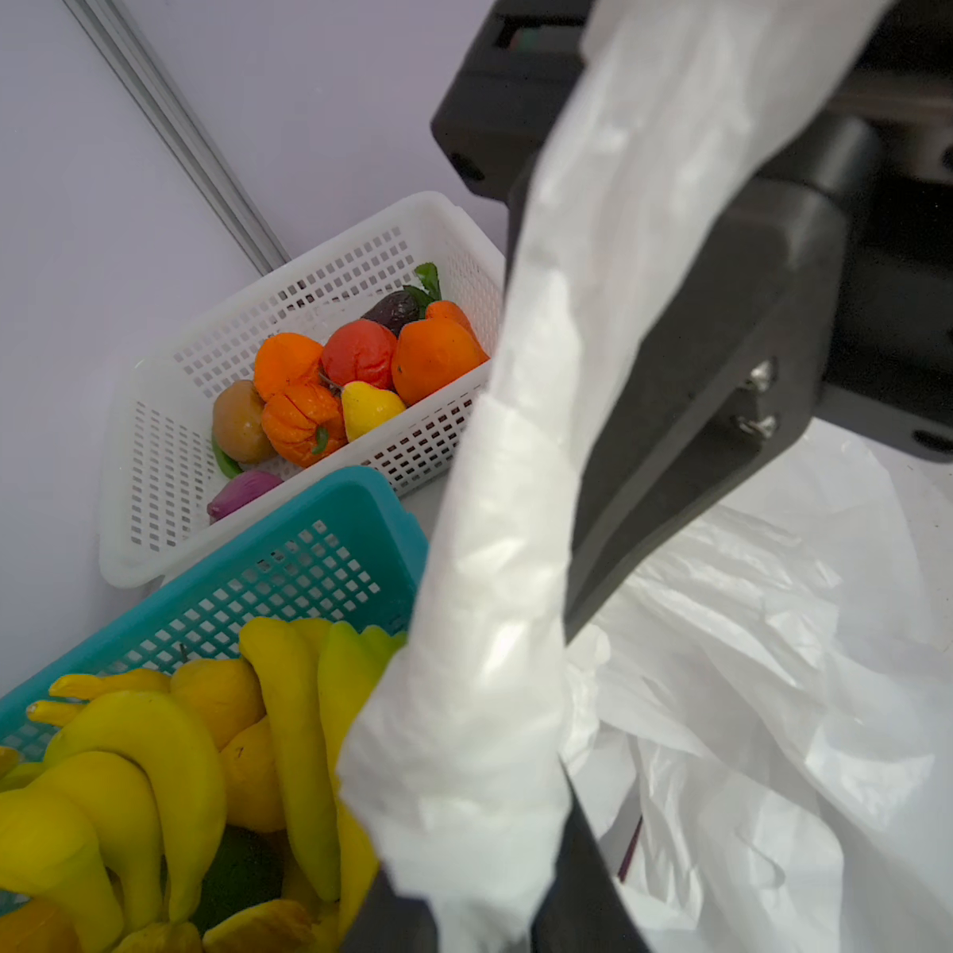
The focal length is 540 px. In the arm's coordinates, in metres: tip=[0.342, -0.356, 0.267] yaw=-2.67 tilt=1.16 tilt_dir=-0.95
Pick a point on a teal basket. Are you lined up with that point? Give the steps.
Teal basket: at (333, 557)
Where the gripper would land if it went straight down: (492, 780)
Offset right in the image ≈ -0.175 m
Offset up in the image ≈ 0.169 m
Image right, in the arm's axes = (cos(yaw), sin(yaw)) = (cos(-2.67), sin(-2.67)) = (-0.891, -0.454)
Image up, in the arm's axes = (-sin(yaw), cos(yaw)) = (0.454, -0.891)
Move = offset right · image right + offset up · image up = -0.175 · (-0.891, -0.454) + 0.169 · (0.454, -0.891) = (0.233, -0.071) m
Target = tip + move = (0.342, -0.356) + (0.233, -0.071) = (0.575, -0.427) m
Length of the move = √(0.233² + (-0.071)²) = 0.244 m
Lined up (within 0.02 m)? 0.244 ≥ 0.02, so no
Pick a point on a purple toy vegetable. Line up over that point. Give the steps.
Purple toy vegetable: at (243, 481)
Where the gripper would land if it went straight down: (492, 780)
Offset right in the image ≈ -0.266 m
Offset up in the image ≈ 0.246 m
Image right, in the arm's axes = (cos(yaw), sin(yaw)) = (cos(-2.67), sin(-2.67)) = (-0.891, -0.454)
Image up, in the arm's axes = (-sin(yaw), cos(yaw)) = (0.454, -0.891)
Move = offset right · image right + offset up · image up = -0.266 · (-0.891, -0.454) + 0.246 · (0.454, -0.891) = (0.349, -0.098) m
Target = tip + move = (0.342, -0.356) + (0.349, -0.098) = (0.691, -0.454) m
Length of the move = √(0.349² + (-0.098)²) = 0.362 m
Lined up already (within 0.02 m)? 0.362 ≥ 0.02, so no
